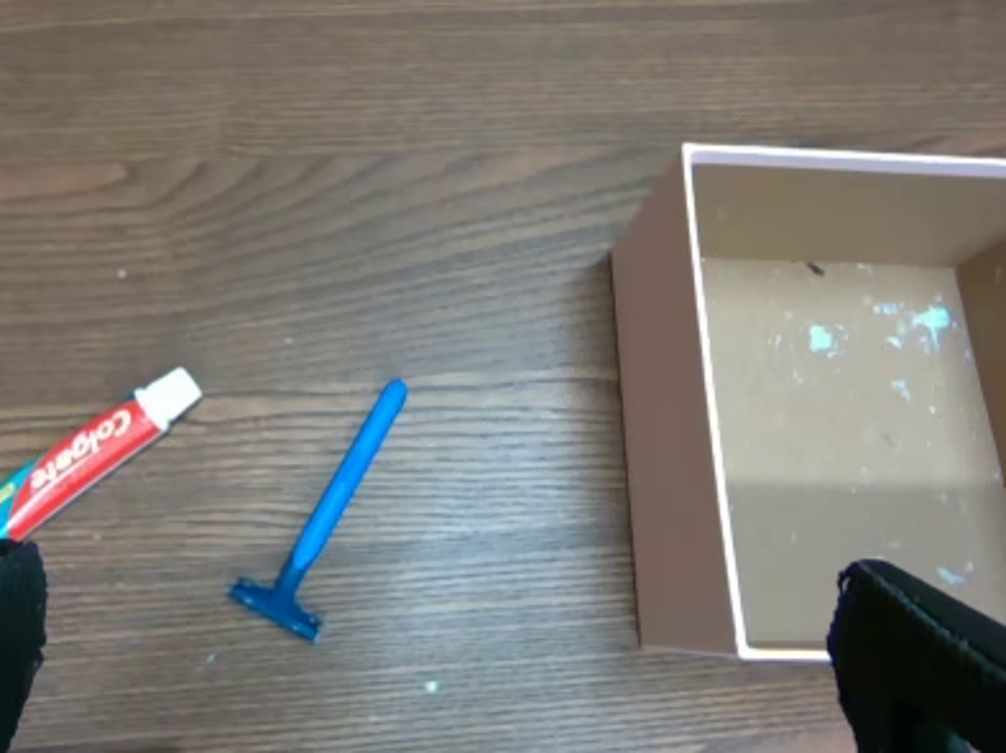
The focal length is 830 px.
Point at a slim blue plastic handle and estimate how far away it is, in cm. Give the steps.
Location: (348, 476)
Edges: (283, 590), (402, 384)
Apparent size = sqrt((402 - 283)^2 + (590 - 384)^2) = 238 px
Real size: about 10.0 cm
Distance = focal length * real size / apparent size = 830 * 10.0 / 238 = 34.9 cm
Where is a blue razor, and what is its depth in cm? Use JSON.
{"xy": [269, 601], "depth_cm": 34.2}
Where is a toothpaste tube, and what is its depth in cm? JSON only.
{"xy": [54, 481], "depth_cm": 34.2}
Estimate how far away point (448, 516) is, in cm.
36.7
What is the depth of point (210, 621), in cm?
34.4
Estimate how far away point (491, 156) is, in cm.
43.5
